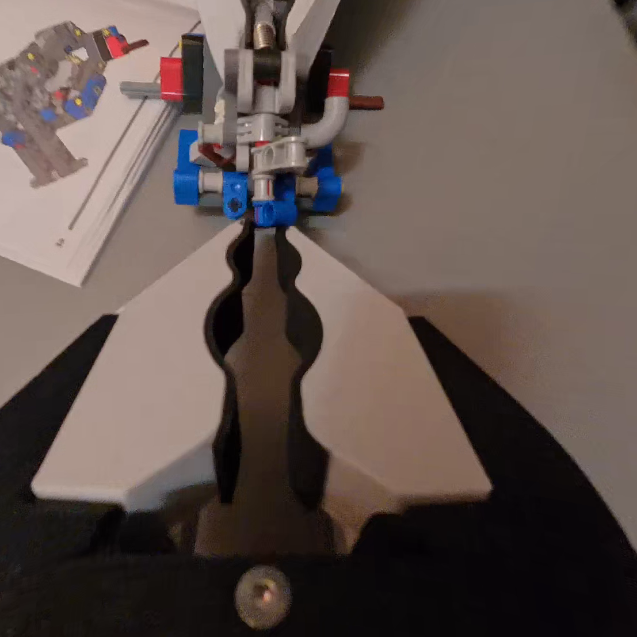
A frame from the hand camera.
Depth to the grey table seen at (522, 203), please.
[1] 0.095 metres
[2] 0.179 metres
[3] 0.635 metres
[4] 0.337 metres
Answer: [2]
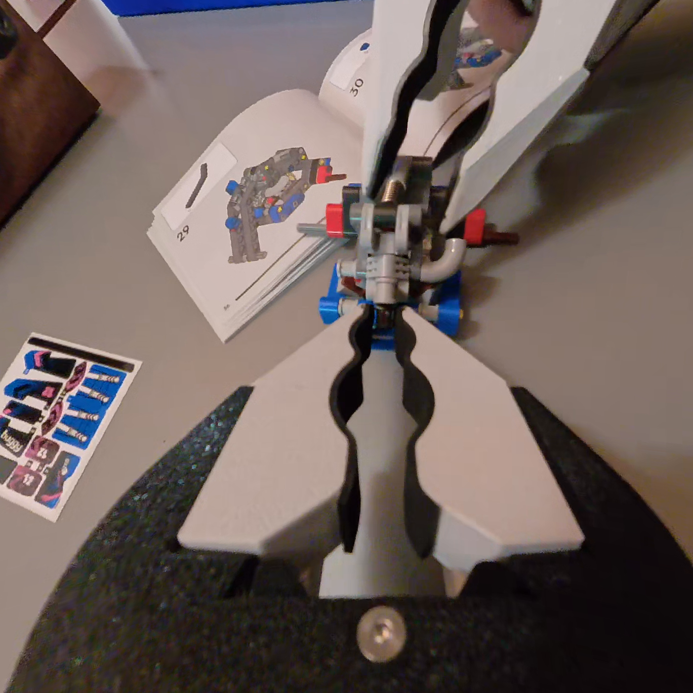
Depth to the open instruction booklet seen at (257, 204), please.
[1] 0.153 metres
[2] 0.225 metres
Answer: [2]
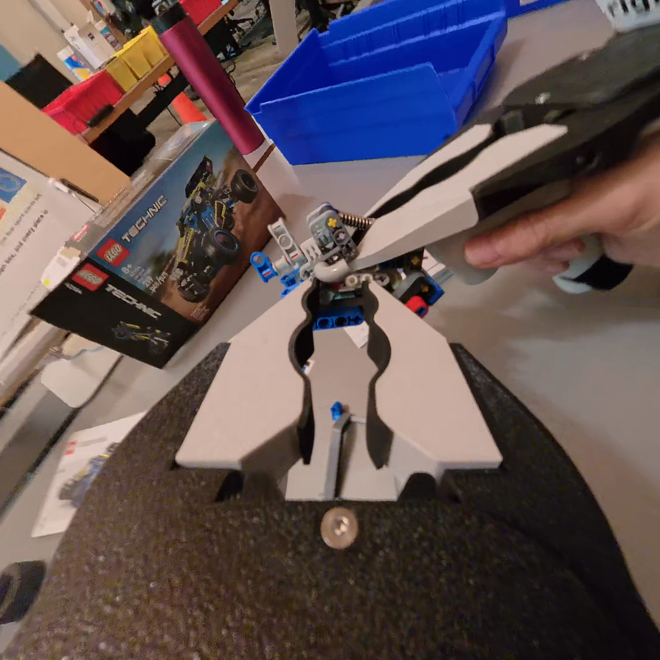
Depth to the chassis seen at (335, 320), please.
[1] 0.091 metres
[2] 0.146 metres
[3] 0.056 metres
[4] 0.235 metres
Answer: [2]
